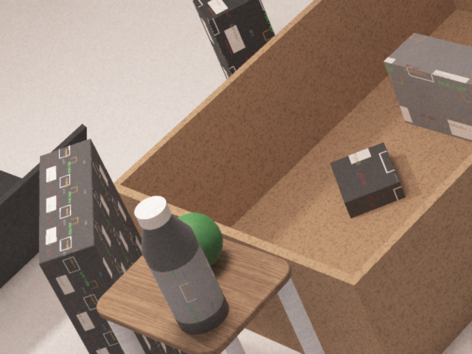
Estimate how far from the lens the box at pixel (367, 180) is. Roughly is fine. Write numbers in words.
two hundred twelve centimetres

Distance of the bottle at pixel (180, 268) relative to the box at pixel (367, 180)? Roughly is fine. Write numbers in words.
sixty centimetres

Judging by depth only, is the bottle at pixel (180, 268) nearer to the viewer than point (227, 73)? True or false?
true

